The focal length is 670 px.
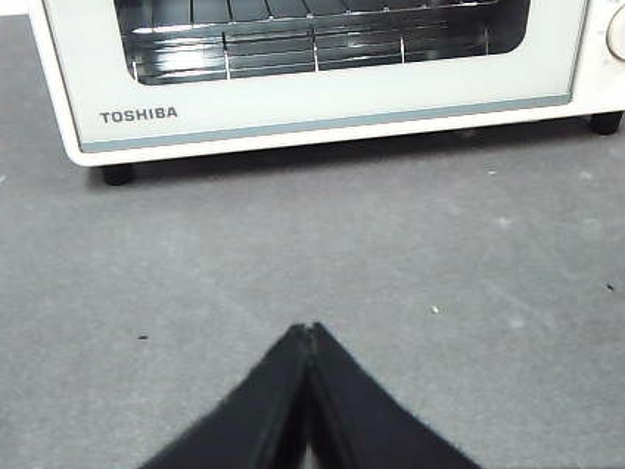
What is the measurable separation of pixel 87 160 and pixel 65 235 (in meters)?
0.044

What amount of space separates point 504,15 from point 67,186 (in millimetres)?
274

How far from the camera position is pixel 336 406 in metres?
0.096

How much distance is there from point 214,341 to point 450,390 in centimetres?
10.2

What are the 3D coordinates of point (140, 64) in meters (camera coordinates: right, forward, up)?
(-0.091, 0.350, 0.090)

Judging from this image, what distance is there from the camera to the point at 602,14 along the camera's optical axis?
0.370 metres

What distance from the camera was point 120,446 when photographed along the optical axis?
25.3cm

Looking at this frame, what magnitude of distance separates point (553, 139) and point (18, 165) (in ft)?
1.136

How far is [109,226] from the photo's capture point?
370mm

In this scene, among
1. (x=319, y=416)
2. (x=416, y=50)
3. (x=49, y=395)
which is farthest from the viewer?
(x=416, y=50)

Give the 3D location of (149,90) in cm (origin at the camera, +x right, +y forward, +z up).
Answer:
(-8.8, 35.9, 7.8)

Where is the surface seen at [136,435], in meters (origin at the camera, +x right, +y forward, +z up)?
(-0.067, 0.257, -0.076)

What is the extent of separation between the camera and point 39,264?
1.127 feet

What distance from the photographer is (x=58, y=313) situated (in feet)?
1.028

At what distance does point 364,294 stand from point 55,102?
19.2 cm

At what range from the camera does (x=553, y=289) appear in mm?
317

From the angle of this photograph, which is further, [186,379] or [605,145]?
[605,145]

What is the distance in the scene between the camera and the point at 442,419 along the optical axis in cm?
25.9

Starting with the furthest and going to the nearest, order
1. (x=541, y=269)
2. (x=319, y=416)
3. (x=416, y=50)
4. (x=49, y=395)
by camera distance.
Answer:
(x=416, y=50)
(x=541, y=269)
(x=49, y=395)
(x=319, y=416)

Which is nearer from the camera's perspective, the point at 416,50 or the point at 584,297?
the point at 584,297

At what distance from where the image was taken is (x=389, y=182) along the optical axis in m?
0.399

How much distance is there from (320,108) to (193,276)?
0.124 meters

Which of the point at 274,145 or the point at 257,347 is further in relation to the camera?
the point at 274,145
